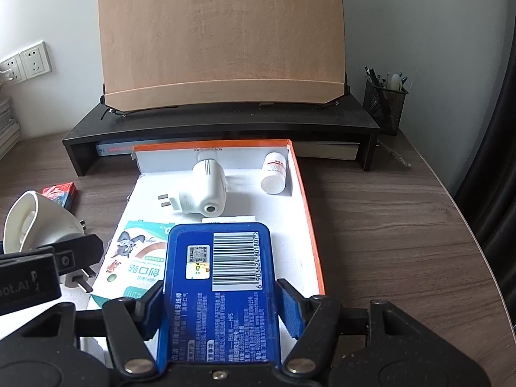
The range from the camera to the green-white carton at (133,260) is 26.0 centimeters.
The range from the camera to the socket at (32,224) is 14.6 centimeters.
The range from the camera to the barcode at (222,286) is 12.2 centimeters.
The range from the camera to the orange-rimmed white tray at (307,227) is 25.6 centimeters.
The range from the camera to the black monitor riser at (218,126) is 36.2 centimeters.
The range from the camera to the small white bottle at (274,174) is 33.7 centimeters.
